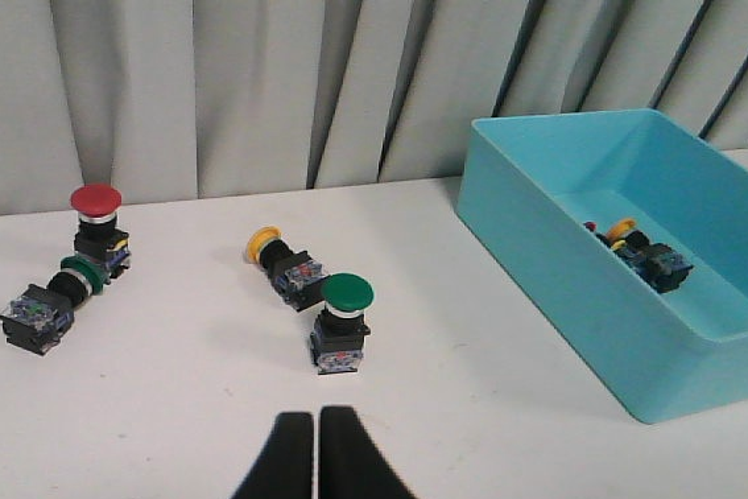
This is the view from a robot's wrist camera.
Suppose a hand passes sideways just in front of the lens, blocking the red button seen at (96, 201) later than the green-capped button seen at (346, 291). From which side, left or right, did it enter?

right

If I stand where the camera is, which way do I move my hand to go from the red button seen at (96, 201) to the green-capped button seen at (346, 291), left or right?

right

